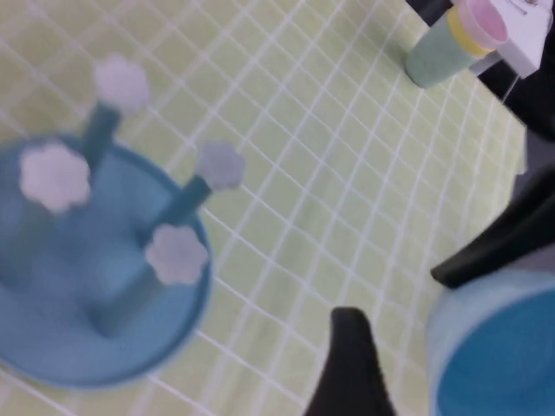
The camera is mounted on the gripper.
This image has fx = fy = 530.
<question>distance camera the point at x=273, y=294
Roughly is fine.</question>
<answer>456 millimetres</answer>
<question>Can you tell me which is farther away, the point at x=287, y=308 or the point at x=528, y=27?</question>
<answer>The point at x=528, y=27</answer>
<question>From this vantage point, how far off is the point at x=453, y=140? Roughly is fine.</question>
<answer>681 millimetres</answer>
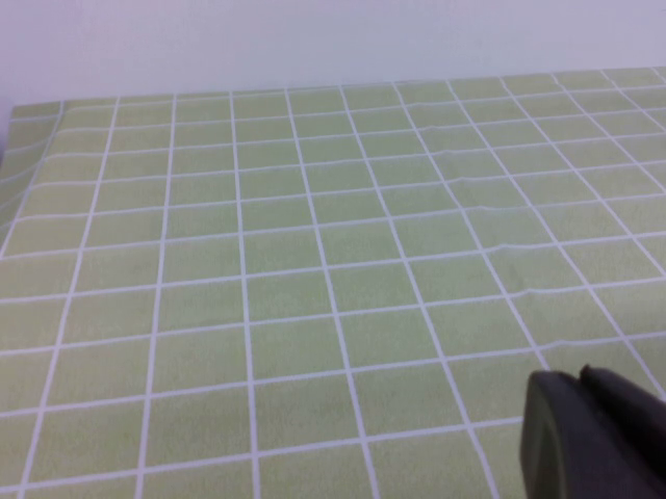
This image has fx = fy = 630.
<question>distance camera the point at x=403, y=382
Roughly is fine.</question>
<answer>283 millimetres</answer>
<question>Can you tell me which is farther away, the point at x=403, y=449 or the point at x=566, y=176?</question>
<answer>The point at x=566, y=176</answer>
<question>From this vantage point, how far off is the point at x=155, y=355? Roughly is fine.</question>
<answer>306 millimetres</answer>
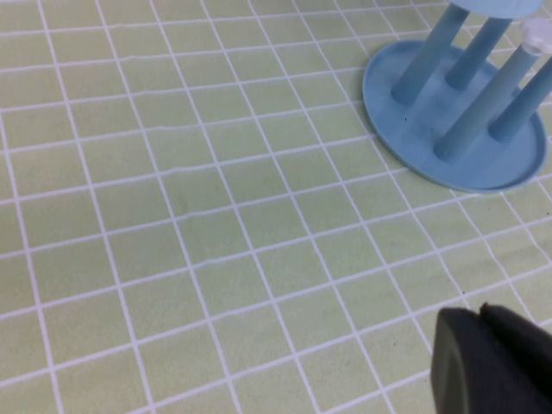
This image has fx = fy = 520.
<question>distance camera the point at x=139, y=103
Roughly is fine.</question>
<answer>431 millimetres</answer>
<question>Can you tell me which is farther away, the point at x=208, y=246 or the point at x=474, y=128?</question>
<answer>The point at x=474, y=128</answer>
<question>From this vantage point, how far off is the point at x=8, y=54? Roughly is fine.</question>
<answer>429 millimetres</answer>
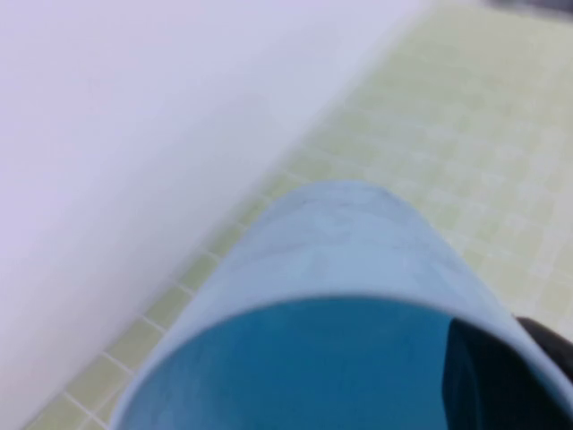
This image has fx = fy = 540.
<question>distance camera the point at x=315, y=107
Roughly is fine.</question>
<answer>661 millimetres</answer>
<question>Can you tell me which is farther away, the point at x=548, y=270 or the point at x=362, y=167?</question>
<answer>The point at x=362, y=167</answer>
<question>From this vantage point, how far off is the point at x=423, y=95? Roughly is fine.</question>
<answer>764 millimetres</answer>
